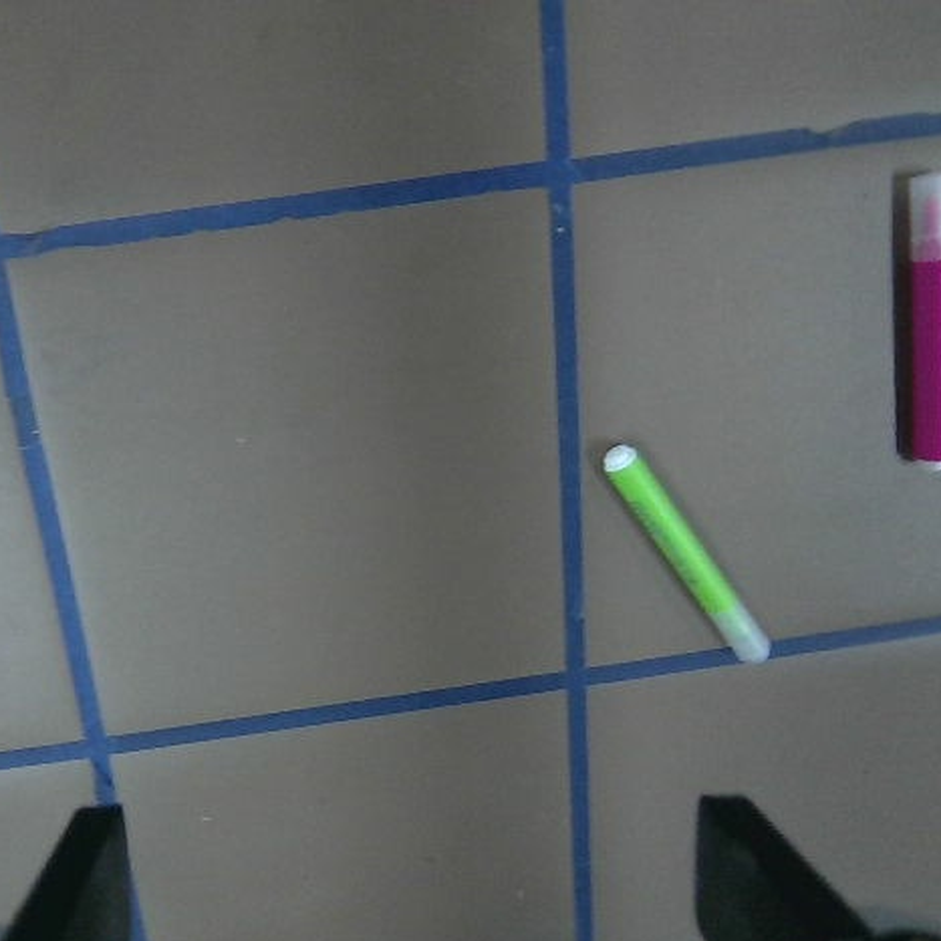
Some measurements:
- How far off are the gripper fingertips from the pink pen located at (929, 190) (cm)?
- Around 39 cm
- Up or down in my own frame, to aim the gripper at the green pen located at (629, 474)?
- Up
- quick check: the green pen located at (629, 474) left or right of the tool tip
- Right
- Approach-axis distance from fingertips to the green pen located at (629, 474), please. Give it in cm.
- Around 27 cm
